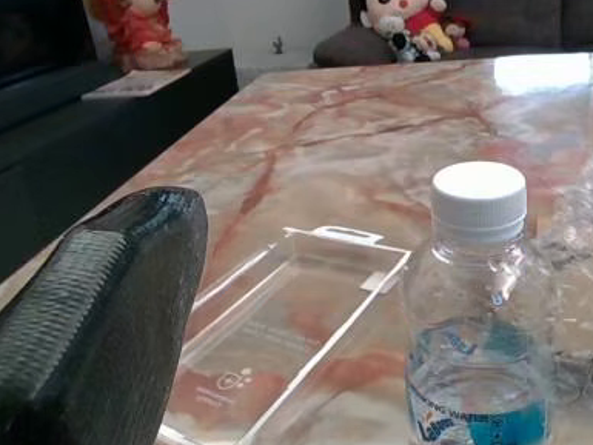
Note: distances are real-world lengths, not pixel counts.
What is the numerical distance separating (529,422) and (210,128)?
61.7cm

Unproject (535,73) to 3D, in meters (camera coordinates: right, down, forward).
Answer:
(0.327, -0.204, 0.808)

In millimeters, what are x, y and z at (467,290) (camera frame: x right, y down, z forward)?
(55, 22, 198)

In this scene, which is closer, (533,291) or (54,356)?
(54,356)

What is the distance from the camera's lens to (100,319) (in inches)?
2.60

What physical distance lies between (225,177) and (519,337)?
0.439 meters

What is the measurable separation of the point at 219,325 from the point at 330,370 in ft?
0.272

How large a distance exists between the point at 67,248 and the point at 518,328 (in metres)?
0.160

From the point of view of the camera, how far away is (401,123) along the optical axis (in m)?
0.687

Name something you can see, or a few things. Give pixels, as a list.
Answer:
- water bottle (481, 356)
- clear plastic tray (285, 327)

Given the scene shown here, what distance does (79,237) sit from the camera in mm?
78

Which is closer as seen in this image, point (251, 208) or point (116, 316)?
point (116, 316)

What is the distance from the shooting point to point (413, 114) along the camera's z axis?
711 mm

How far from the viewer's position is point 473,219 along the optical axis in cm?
18.7

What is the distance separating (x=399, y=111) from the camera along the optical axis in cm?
73.0

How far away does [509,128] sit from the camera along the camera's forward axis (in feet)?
2.054

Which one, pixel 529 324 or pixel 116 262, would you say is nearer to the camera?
pixel 116 262

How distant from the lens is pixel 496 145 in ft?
1.920
